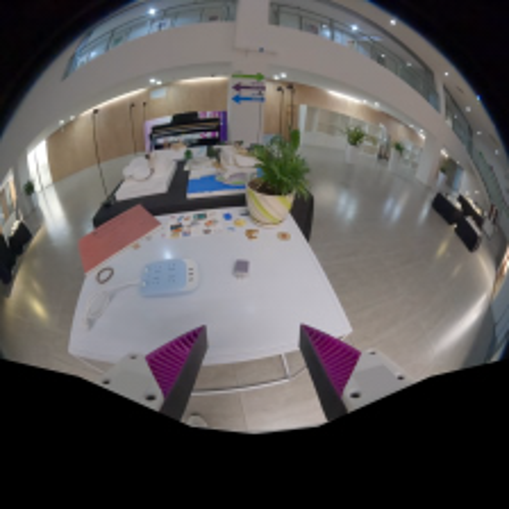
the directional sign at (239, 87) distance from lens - 249.1 centimeters.
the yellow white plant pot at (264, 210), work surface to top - 13.7 centimeters.
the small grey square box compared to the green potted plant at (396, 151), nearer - The small grey square box.
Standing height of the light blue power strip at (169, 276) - 3.4 centimeters.
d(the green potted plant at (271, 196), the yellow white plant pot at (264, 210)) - 6.1 centimeters.
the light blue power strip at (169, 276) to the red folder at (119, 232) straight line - 38.5 centimeters.
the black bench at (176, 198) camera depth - 92.9 centimeters.
